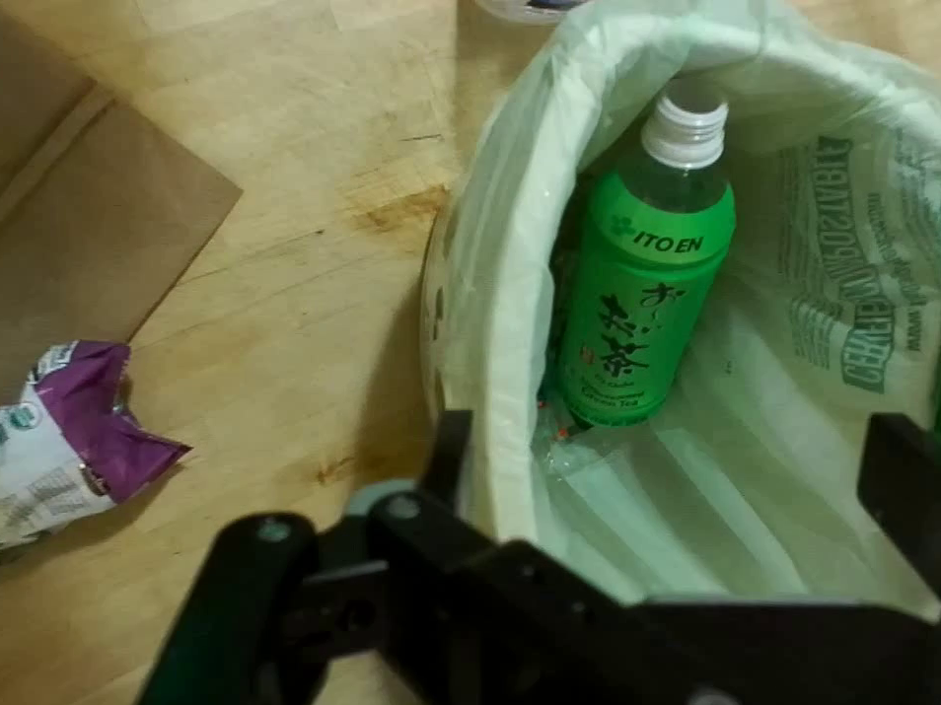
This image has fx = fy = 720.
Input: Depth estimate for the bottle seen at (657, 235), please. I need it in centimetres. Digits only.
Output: 28.4
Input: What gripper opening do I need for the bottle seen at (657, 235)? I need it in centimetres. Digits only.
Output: 5.8
